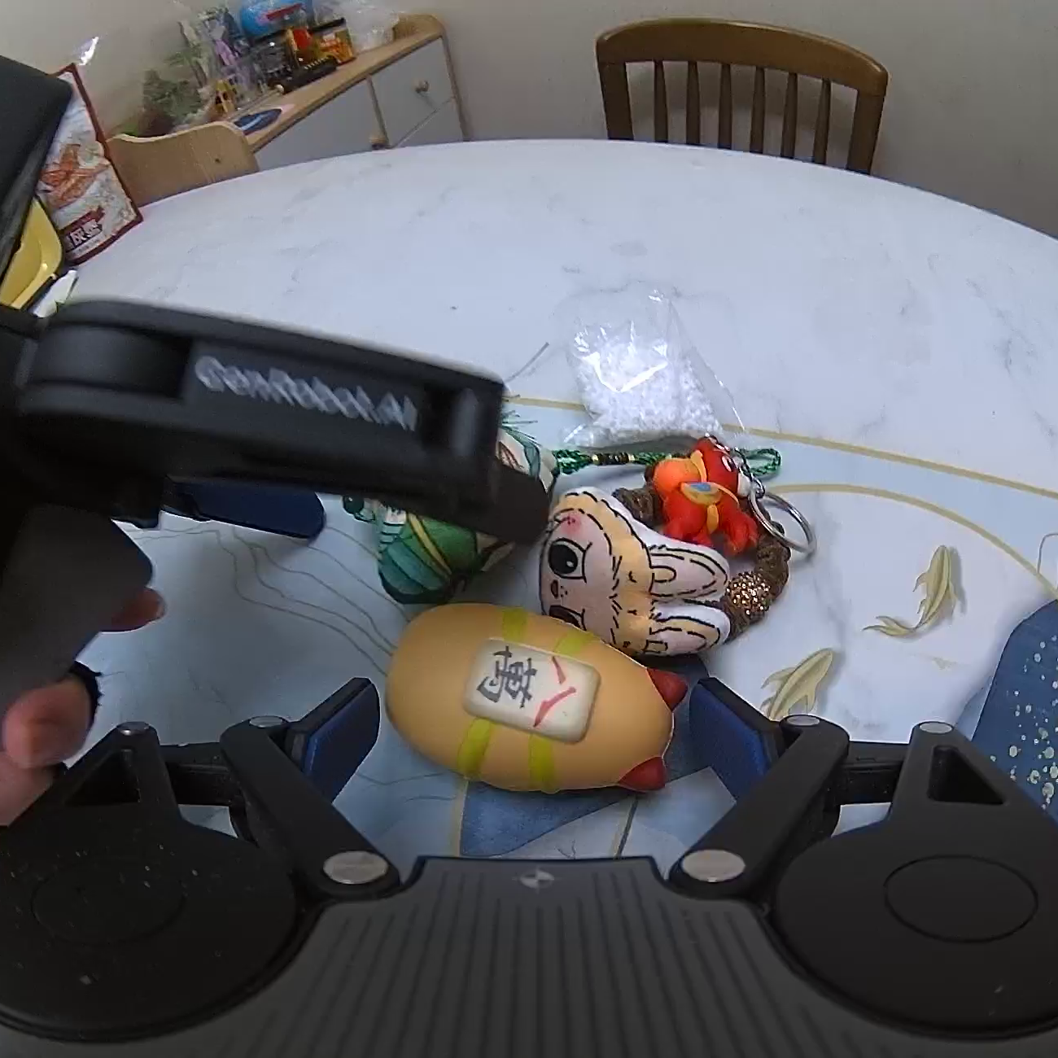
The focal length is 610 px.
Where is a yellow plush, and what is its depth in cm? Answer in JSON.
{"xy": [532, 704], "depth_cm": 13.6}
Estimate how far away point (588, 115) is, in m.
0.918
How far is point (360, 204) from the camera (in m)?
0.398
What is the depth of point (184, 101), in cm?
58.2
